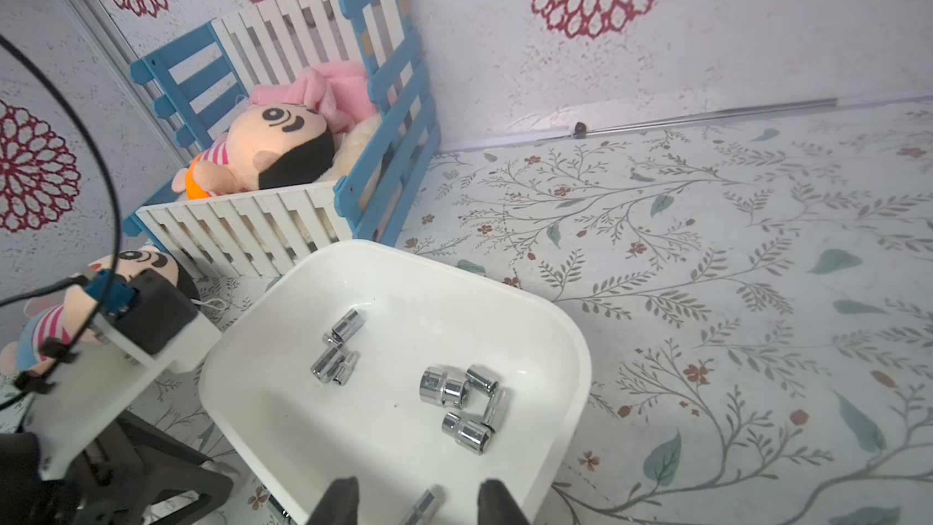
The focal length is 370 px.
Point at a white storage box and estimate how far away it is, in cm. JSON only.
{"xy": [325, 455], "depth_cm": 26.9}
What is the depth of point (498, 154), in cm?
48.2
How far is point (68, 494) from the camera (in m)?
0.170
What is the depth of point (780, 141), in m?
0.348
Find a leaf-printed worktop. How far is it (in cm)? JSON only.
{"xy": [749, 367], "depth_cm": 22.7}
